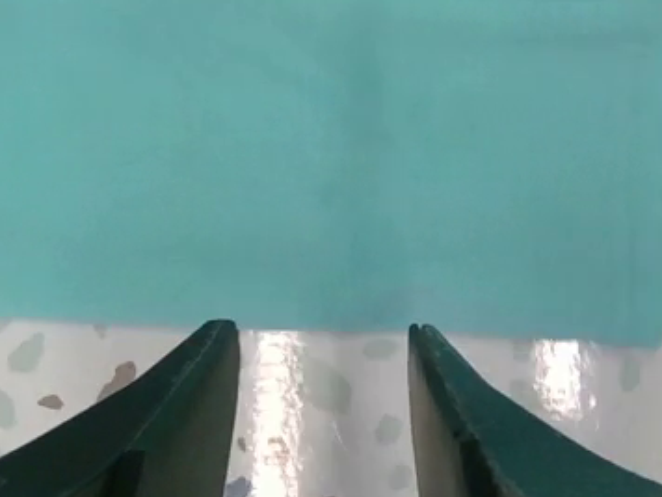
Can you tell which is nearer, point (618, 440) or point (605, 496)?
point (605, 496)

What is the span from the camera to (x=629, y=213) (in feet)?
0.744

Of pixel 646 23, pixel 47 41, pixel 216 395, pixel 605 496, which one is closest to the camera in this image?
pixel 605 496

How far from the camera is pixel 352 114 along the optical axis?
0.764 ft

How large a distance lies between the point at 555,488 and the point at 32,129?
8.72 inches

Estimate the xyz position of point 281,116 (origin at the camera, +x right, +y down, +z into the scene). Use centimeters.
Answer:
(-1.6, -4.3, 23.5)

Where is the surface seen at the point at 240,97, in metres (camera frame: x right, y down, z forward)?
(-0.029, -0.049, 0.236)

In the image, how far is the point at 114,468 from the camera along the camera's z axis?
0.079m

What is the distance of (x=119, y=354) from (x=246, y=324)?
45 mm

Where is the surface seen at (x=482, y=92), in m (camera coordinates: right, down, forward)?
(0.049, -0.050, 0.228)

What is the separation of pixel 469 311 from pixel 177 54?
127 mm

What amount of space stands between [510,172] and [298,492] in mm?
127

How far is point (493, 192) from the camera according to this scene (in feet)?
0.757

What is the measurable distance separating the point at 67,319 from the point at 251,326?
63 mm

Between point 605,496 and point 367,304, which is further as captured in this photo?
point 367,304

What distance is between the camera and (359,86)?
23.2cm

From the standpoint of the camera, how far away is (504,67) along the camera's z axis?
22.7 centimetres

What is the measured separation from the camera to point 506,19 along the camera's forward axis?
22.5 cm

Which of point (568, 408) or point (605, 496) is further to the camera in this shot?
point (568, 408)

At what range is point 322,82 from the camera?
0.233 metres

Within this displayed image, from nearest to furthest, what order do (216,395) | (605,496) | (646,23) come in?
(605,496), (216,395), (646,23)

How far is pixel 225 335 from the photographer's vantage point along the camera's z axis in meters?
0.135

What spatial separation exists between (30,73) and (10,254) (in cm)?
6.1
